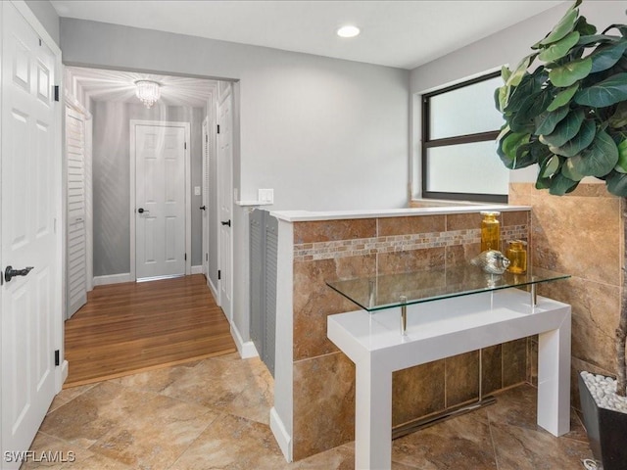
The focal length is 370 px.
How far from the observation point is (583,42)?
4.46 feet

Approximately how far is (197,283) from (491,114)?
395 centimetres

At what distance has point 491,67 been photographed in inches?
109

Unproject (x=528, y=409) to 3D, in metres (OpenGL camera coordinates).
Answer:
(1.26, -1.02, -2.19)

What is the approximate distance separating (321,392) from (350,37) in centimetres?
241

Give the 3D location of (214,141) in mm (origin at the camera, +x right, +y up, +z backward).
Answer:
(-1137, 1070, -4285)

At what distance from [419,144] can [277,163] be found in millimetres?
1446

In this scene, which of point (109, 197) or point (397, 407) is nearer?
point (397, 407)

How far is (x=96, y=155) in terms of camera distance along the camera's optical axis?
190 inches

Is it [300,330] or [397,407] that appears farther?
[397,407]

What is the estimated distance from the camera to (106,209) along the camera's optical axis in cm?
493

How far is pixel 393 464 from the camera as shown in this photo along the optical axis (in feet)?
5.88

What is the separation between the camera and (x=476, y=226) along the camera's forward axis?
219 cm

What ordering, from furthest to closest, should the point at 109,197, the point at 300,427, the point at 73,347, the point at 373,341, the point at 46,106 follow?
the point at 109,197
the point at 73,347
the point at 46,106
the point at 300,427
the point at 373,341

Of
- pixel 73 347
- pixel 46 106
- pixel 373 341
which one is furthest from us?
pixel 73 347

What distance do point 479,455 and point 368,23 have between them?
2641 mm

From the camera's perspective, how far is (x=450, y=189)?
337 cm

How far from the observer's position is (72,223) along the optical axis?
387 cm

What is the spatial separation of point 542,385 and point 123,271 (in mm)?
4896

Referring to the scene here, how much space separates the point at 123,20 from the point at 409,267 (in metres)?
2.40

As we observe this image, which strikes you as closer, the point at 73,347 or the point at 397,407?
the point at 397,407

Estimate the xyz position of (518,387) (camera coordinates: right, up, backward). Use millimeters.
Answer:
(1336, -992, -2439)

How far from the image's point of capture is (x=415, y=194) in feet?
11.8
